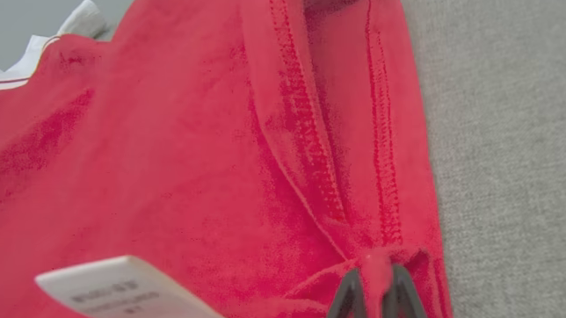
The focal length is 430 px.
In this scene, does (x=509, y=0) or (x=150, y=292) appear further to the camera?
(x=509, y=0)

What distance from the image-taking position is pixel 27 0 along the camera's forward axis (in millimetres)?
737

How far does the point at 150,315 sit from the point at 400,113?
9.7 centimetres

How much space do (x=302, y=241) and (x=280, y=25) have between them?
2.79 inches

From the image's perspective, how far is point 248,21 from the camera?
0.524ft

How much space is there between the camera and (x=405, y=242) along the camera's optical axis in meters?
0.114

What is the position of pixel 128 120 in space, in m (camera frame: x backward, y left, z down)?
(-0.200, 0.062, -0.014)

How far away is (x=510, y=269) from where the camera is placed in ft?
0.325

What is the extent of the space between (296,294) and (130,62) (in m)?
0.143

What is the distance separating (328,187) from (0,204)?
17.3 cm

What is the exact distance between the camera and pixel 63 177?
21.7 cm

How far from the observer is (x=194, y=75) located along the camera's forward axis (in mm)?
174

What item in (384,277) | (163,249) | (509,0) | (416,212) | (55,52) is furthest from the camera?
(55,52)

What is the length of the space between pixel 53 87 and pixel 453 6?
0.716 ft

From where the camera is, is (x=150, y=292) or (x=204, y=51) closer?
(x=150, y=292)

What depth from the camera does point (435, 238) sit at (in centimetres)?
11.1

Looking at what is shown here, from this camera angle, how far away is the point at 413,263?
0.107 m

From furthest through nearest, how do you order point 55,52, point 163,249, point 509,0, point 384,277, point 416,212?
point 55,52
point 509,0
point 163,249
point 416,212
point 384,277

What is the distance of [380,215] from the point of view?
124 millimetres

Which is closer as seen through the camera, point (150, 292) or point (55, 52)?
point (150, 292)

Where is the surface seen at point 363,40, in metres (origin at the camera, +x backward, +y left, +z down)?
(-0.182, -0.033, -0.047)

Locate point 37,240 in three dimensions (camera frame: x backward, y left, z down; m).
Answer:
(-0.196, 0.100, 0.034)

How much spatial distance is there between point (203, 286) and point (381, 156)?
2.65 inches
